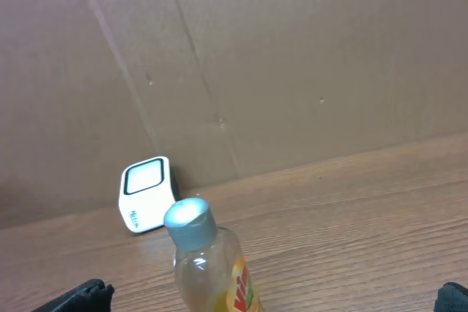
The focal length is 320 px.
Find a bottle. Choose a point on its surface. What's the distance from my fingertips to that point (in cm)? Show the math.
Where the fingertips would meet: at (281, 297), depth ≈ 9.5 cm
Bottle: at (212, 276), depth ≈ 21.9 cm
Ahead = object depth - fingertip depth = 21.9 - 9.5 = 12.4 cm
Right of the fingertips ≈ -4.7 cm
Down from the fingertips ≈ 3.1 cm
Straight-line distance = sqrt(ahead^2 + right^2 + down^2) = sqrt(12.4^2 + (-4.7)^2 + 3.1^2) = 13.6 cm
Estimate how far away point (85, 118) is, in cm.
62.8
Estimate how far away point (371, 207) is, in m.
0.45
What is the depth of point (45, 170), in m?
0.69
